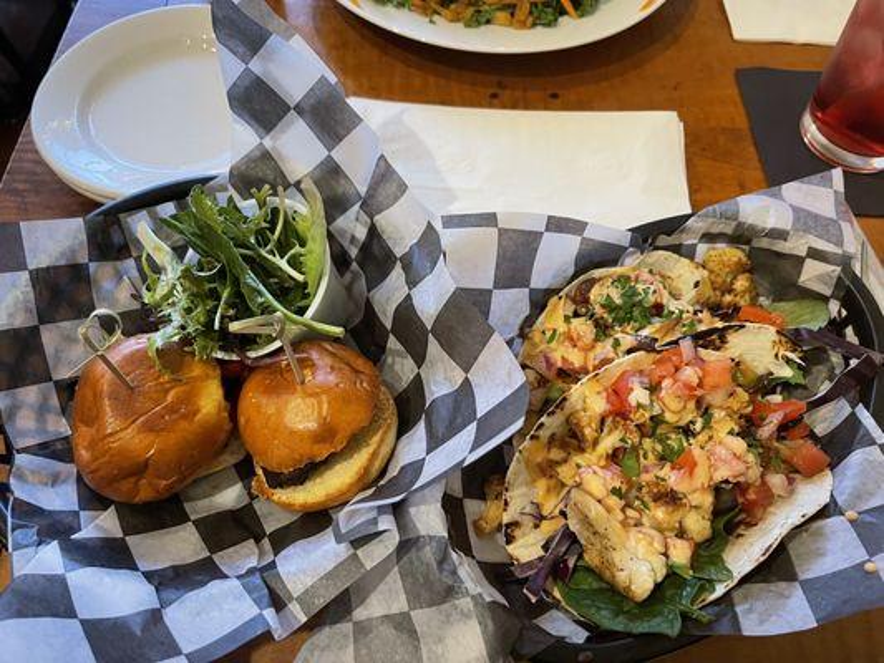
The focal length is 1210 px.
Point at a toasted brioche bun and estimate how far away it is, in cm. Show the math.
Pixel: (148, 421)
Endpoints: (85, 479), (213, 362)
Span in pixels = √((213 - 85)² + (479 - 362)²) = 173 px
Physical span ≈ 8.1 cm
Depth = focal length × physical span / span in pixels = 1210 × 8.1 / 173 = 56.7 cm
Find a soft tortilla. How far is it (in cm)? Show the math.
Pixel: (738, 544)
Endpoints: (510, 468), (831, 481)
Span in pixels = √((831 - 510)² + (481 - 468)²) = 321 px
Physical span ≈ 14.6 cm
Depth = focal length × physical span / span in pixels = 1210 × 14.6 / 321 = 55.0 cm
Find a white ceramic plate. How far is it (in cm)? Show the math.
Pixel: (135, 105)
Endpoints: (50, 164), (214, 50)
Span in pixels = √((214 - 50)² + (164 - 50)²) = 200 px
Physical span ≈ 11.8 cm
Depth = focal length × physical span / span in pixels = 1210 × 11.8 / 200 = 71.4 cm
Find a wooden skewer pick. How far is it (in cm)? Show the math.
Pixel: (276, 332)
Endpoints: (247, 319), (304, 377)
Span in pixels = √((304 - 247)² + (377 - 319)²) = 81 px
Physical span ≈ 3.7 cm
Depth = focal length × physical span / span in pixels = 1210 × 3.7 / 81 = 55.3 cm
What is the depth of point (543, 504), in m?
0.557
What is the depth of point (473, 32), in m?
0.753
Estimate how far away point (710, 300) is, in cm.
61.2
